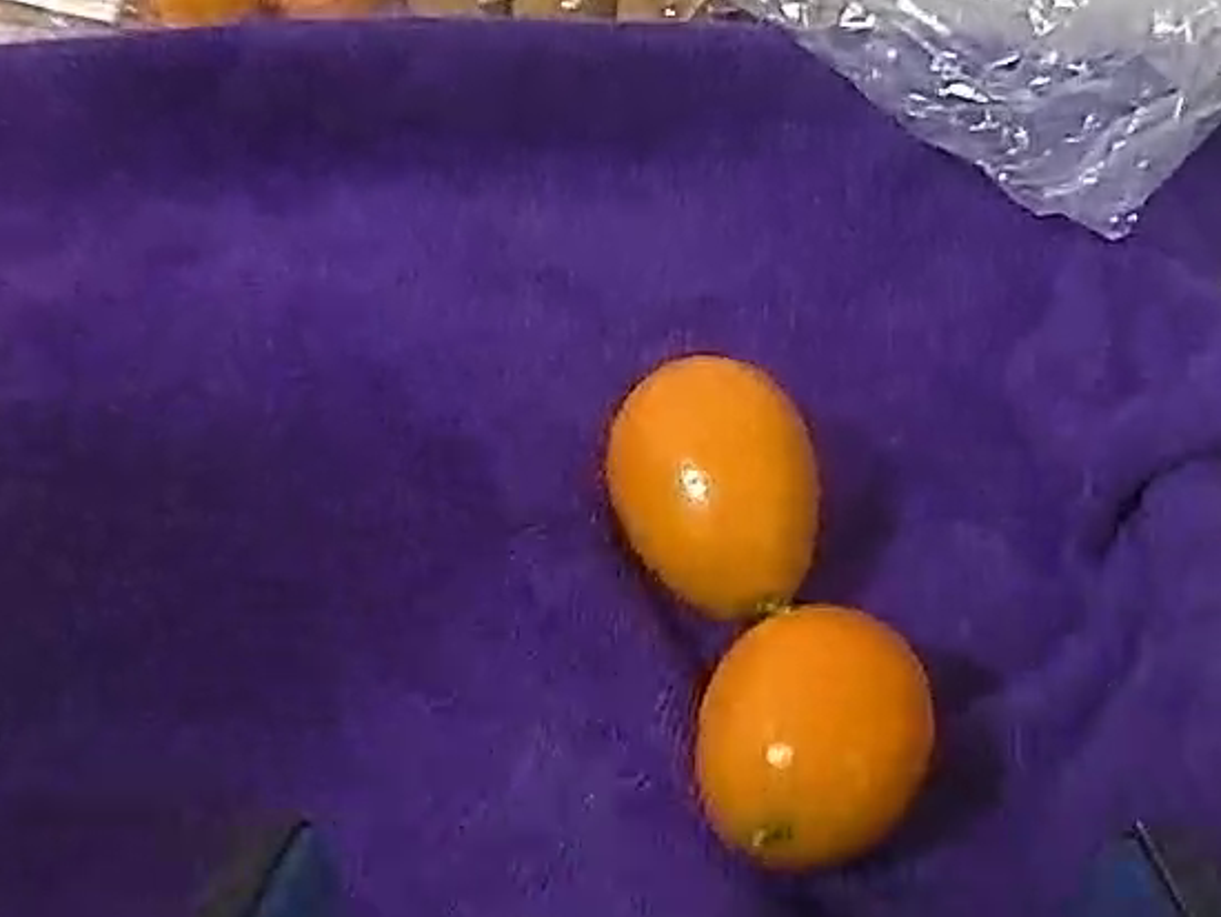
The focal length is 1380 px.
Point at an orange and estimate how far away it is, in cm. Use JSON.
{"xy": [707, 456], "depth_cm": 20.1}
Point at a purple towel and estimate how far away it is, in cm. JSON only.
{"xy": [189, 507], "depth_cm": 22.5}
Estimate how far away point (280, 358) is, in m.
0.25
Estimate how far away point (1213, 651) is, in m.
0.17
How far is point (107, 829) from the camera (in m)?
0.18
